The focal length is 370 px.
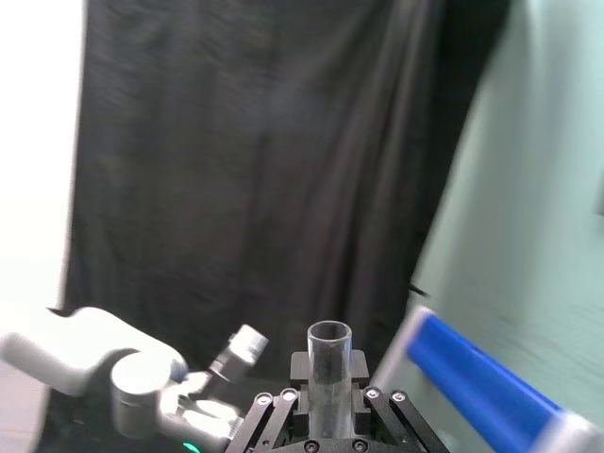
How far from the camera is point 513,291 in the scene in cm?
91.8

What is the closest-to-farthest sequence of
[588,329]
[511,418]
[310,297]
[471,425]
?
[511,418] < [471,425] < [588,329] < [310,297]

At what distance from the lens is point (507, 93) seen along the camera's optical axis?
110.1cm

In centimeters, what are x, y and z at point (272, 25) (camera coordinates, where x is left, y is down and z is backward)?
(10.9, -67.6, -120.7)

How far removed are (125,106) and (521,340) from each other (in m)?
1.383

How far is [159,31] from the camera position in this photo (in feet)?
4.077

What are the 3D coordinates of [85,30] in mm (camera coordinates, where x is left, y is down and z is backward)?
(757, -694, -1265)

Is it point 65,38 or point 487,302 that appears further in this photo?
point 65,38

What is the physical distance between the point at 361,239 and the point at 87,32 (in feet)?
3.834

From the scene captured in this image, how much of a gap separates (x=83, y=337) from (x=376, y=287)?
2.200 ft

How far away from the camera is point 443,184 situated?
1164 millimetres

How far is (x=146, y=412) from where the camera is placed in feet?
1.370

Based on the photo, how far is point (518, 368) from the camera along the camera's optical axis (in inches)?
33.67

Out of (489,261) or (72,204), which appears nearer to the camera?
(489,261)

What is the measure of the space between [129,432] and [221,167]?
0.952 metres

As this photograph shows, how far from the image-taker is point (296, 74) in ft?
3.984

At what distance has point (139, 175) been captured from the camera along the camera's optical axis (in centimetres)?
129.1

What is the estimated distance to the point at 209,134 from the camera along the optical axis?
1.256 metres

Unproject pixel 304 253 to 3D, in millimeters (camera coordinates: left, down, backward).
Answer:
(4, 69, -1234)

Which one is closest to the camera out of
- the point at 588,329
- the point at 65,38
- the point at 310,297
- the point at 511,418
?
the point at 511,418

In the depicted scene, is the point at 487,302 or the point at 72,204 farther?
the point at 72,204

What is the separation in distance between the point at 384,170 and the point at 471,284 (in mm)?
445

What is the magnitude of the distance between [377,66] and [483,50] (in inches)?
13.65
